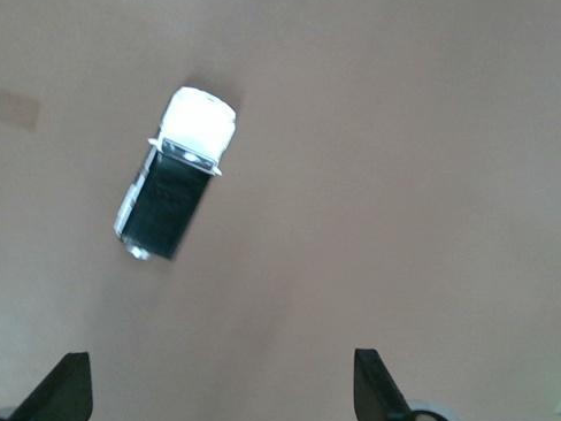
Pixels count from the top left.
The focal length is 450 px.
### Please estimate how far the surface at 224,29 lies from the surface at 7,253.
9.6 inches

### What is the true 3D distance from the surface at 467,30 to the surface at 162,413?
17.1 inches

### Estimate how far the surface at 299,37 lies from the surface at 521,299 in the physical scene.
13.8 inches

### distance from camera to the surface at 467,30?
15.3 inches

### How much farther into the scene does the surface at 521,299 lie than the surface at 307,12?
5.1 inches

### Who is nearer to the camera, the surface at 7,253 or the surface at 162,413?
The surface at 7,253

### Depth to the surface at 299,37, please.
13.9 inches

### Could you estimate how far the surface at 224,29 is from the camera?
13.3 inches

